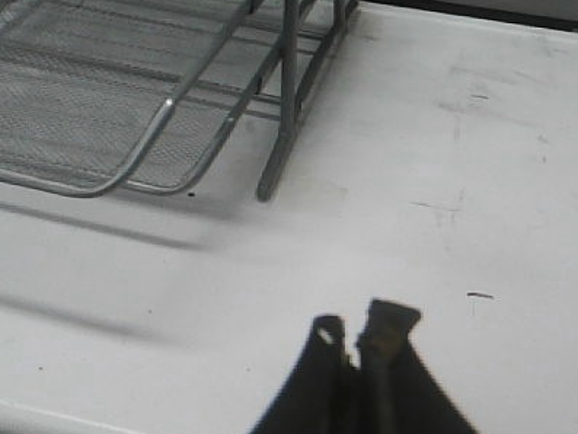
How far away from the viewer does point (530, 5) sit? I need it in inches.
25.3 inches or so.

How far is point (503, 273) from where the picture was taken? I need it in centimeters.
Roughly 43.8 centimeters.

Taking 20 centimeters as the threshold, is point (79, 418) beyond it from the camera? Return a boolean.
true

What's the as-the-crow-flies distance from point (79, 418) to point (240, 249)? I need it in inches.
Just about 5.3 inches.

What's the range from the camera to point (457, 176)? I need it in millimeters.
I'd say 503 millimeters.

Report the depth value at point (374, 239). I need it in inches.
Maybe 18.0 inches.

